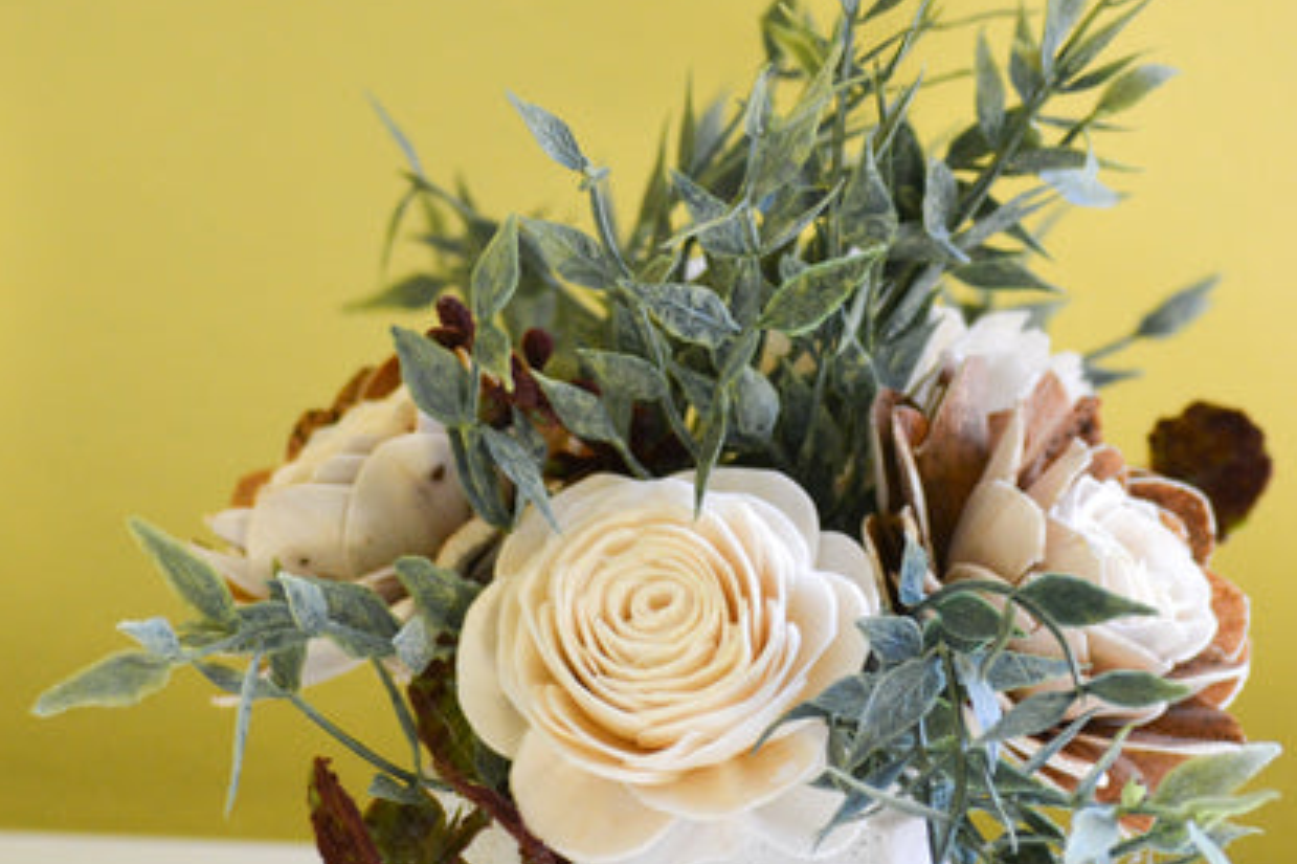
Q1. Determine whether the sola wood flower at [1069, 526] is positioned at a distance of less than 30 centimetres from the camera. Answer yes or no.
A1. No

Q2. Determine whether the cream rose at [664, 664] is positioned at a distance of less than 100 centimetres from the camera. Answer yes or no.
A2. Yes

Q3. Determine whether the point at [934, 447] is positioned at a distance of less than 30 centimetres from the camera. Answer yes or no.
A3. No

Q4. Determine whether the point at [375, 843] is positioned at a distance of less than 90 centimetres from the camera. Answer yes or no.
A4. Yes

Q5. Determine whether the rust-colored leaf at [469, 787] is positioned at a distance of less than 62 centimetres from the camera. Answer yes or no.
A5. Yes

